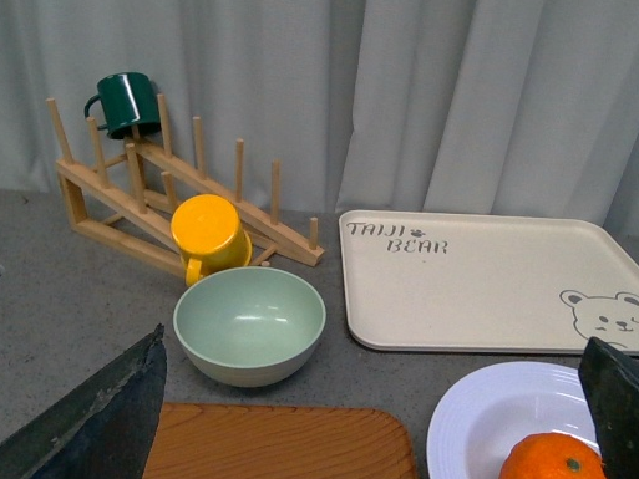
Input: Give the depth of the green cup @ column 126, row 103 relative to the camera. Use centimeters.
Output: 63.6
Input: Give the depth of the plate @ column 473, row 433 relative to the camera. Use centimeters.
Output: 38.7
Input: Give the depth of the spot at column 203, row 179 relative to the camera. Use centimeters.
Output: 65.0
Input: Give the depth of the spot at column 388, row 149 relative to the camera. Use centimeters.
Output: 67.9
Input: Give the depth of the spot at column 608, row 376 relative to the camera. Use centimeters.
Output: 8.8
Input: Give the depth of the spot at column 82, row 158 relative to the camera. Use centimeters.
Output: 71.1
